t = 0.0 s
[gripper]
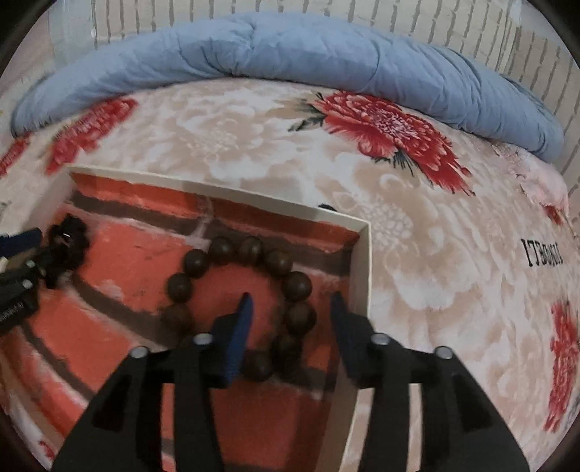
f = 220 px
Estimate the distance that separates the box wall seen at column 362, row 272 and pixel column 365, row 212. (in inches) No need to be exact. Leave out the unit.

3

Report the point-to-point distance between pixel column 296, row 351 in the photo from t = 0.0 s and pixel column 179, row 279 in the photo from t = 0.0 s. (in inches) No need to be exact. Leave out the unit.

3

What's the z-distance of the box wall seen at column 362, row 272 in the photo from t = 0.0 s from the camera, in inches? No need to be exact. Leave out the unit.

5

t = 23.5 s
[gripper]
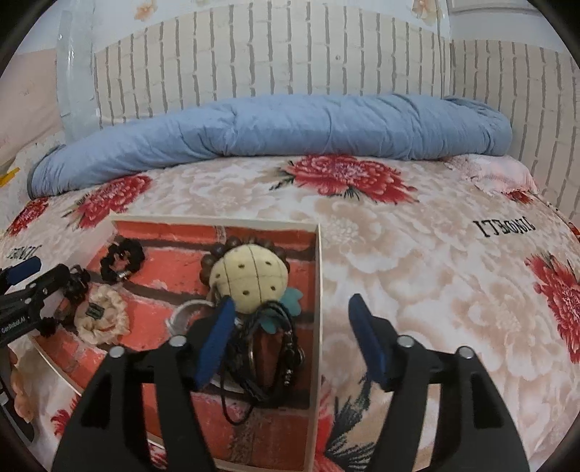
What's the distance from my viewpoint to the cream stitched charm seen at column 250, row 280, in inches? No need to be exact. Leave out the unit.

6

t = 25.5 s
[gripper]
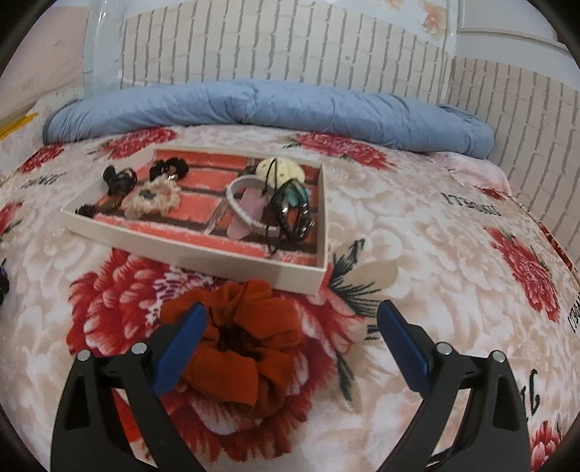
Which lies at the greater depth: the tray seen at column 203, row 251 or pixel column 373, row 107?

pixel column 373, row 107

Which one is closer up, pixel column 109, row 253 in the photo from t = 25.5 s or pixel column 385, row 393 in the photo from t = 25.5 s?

pixel column 385, row 393 in the photo from t = 25.5 s

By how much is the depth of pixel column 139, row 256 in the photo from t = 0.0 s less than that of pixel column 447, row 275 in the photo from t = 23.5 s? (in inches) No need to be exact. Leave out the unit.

3

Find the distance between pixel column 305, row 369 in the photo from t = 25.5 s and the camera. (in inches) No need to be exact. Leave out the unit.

6

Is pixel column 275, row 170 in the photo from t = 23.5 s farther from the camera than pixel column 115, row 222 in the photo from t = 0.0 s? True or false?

True.

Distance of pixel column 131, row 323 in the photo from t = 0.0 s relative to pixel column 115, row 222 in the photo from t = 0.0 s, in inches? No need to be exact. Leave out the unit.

4

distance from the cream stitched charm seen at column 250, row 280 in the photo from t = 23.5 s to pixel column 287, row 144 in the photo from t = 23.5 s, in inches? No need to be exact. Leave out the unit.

18

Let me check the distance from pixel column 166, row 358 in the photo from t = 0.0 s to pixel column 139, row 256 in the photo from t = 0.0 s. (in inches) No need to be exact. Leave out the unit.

4

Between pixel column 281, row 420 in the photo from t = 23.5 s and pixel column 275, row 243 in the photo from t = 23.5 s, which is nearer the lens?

pixel column 281, row 420 in the photo from t = 23.5 s

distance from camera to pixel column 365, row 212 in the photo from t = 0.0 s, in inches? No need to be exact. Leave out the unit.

7

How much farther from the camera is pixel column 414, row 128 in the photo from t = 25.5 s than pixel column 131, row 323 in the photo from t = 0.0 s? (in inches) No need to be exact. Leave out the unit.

20

